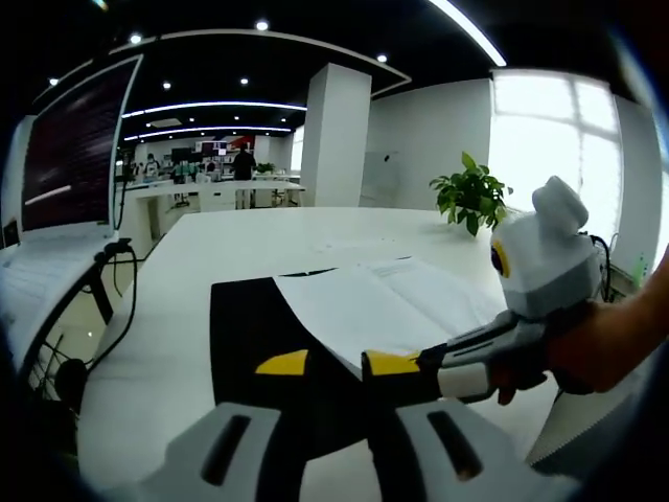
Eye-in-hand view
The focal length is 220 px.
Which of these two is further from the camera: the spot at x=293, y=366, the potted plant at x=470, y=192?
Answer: The potted plant at x=470, y=192.
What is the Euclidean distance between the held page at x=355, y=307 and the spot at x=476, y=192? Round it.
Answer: About 32 inches.
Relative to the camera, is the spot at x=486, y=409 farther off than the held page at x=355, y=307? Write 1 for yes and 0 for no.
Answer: 0
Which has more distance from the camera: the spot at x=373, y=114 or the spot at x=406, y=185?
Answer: The spot at x=373, y=114.
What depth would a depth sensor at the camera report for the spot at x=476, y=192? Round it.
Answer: About 31 inches.
